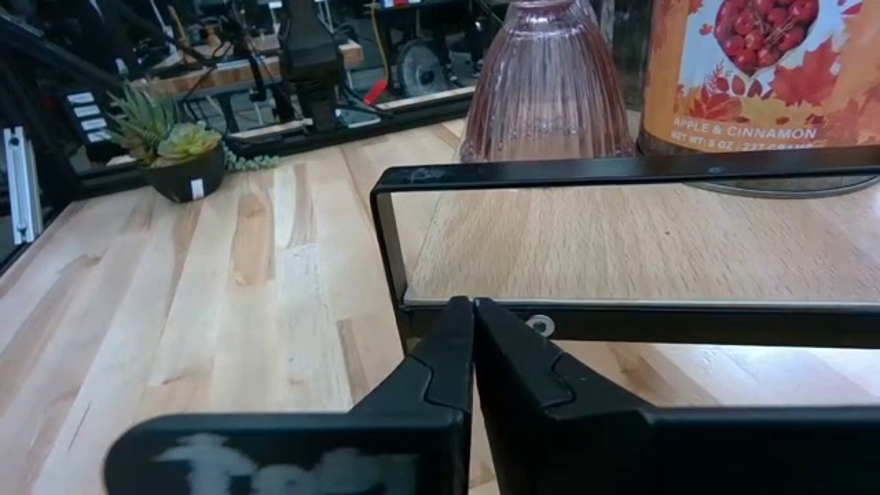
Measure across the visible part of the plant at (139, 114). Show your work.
Real size ≈ 6.9 cm
Edge pixels: (122, 145), (150, 98)
Apparent size = √((150 − 122)² + (145 − 98)²) = 55 px
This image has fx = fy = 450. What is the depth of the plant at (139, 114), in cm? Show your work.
Distance from the camera = focal length × real size / apparent size = 450 × 6.9 / 55 = 56.5 cm
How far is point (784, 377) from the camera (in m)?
0.248
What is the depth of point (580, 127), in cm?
15.7
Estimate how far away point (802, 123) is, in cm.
12.3
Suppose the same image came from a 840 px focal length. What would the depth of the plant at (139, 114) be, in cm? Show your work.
Distance from the camera = focal length × real size / apparent size = 840 × 6.9 / 55 = 105.4 cm
